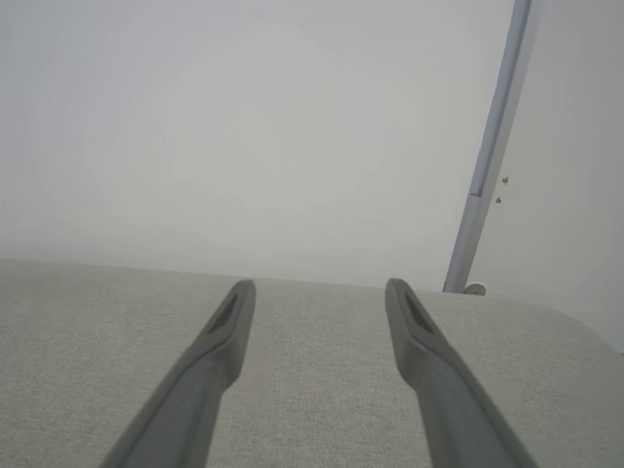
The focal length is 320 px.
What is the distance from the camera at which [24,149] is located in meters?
0.508

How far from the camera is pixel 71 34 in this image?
44.4cm

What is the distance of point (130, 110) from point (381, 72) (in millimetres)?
383

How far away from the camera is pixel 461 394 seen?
65 millimetres

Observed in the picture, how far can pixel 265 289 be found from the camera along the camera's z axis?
0.404 metres

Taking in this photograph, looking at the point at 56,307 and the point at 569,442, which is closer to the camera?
the point at 569,442

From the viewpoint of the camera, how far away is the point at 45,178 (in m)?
0.526

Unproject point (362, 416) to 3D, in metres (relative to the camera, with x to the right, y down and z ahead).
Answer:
(0.039, 0.142, 0.249)

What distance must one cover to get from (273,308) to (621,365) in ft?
1.223

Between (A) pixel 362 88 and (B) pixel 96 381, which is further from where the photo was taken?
(A) pixel 362 88

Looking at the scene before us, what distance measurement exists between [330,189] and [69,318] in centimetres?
38.7

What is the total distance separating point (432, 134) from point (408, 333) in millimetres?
482

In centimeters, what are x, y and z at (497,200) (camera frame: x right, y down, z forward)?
(32.5, -5.9, 55.9)

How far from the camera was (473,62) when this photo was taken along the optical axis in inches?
18.29

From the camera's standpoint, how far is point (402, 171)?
0.520 metres

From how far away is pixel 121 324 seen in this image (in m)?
0.339

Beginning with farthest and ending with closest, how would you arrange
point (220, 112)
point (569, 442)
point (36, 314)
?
1. point (220, 112)
2. point (36, 314)
3. point (569, 442)

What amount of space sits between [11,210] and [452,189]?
0.766 m

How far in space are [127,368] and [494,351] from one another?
0.352 meters

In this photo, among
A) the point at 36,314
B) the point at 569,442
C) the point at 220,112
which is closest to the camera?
the point at 569,442

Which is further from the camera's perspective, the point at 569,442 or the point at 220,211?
the point at 220,211

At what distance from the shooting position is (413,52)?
458 millimetres

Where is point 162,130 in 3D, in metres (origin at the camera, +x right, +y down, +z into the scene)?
(-0.232, -0.161, 0.496)
